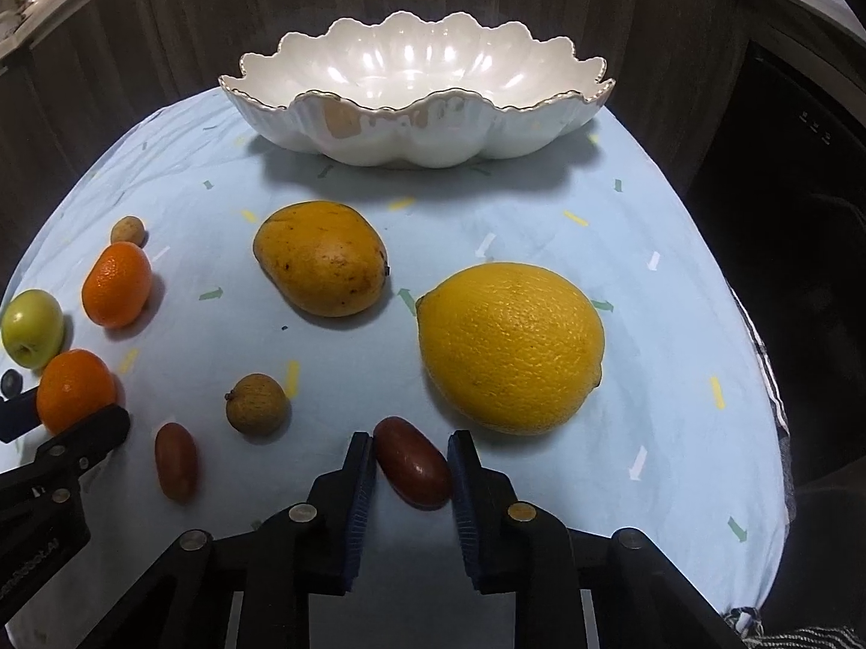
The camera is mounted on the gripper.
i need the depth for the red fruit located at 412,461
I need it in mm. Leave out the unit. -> 107
